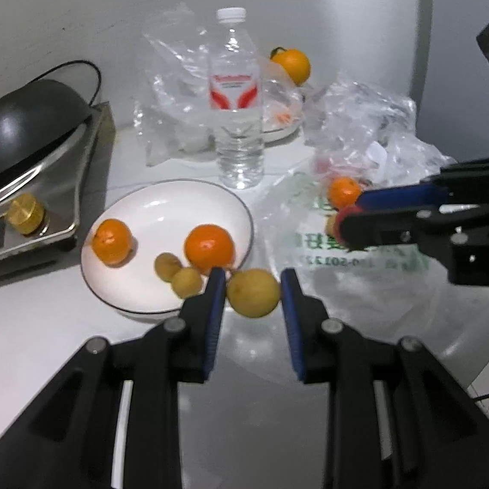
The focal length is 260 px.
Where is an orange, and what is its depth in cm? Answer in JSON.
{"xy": [208, 246], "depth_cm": 21.3}
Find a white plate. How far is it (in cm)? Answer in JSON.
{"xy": [161, 213], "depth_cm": 29.5}
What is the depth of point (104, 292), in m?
0.195
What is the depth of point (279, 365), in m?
0.170
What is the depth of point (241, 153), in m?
0.316
